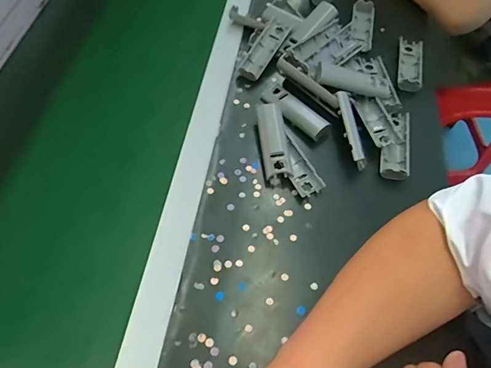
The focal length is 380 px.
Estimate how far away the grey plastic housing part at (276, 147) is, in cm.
47.3
